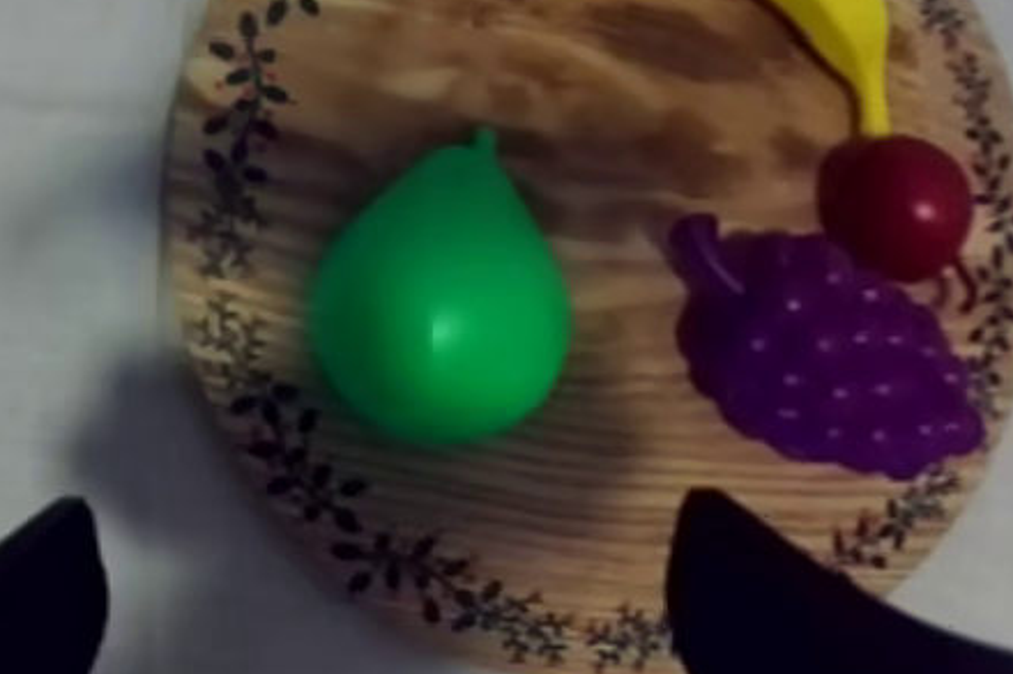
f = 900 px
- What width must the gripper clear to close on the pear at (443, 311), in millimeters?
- Measured across, the pear at (443, 311) comes to 61 millimeters.
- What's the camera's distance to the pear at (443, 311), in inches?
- Along the camera's viewing axis, the pear at (443, 311) is 7.8 inches out.
